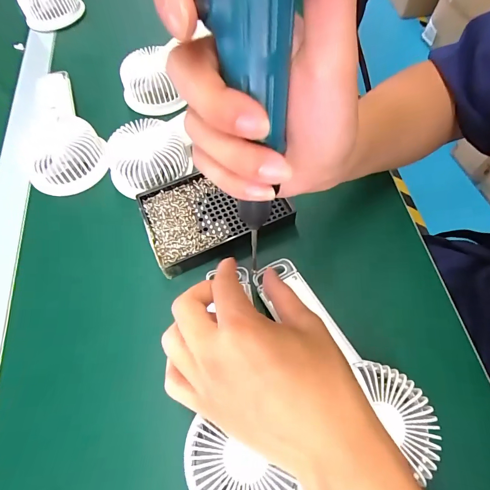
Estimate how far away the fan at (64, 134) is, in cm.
36.1
